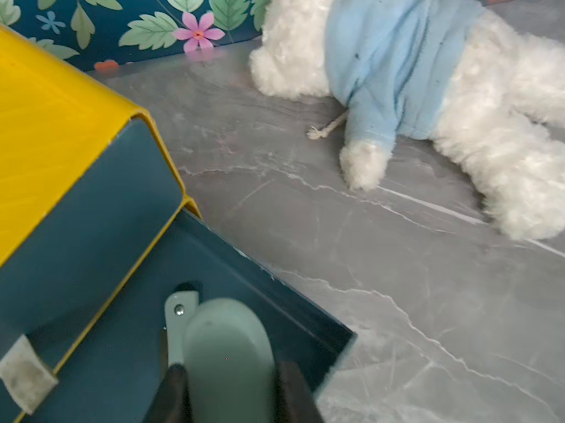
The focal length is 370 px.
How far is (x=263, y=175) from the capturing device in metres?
0.376

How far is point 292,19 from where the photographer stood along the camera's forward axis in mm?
324

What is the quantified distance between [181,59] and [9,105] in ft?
1.136

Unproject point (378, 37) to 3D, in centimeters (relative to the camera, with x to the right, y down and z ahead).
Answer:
(7.8, -13.7, 30.7)

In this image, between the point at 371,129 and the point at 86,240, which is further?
the point at 371,129

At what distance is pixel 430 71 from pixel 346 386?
0.240m

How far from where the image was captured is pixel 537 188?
308mm

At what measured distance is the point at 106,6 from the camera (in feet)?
1.242

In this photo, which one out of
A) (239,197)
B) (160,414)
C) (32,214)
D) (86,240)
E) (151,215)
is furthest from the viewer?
(239,197)

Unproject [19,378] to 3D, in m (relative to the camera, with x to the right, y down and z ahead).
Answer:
(-0.098, 0.057, 0.132)

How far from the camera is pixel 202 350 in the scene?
0.277 feet

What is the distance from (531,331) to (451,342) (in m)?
0.061

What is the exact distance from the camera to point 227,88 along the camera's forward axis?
42.2 cm

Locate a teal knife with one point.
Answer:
(221,338)

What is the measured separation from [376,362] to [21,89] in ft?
0.969

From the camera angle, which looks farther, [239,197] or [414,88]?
[239,197]

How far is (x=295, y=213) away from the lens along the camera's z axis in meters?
0.361

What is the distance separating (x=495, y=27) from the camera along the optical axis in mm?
312
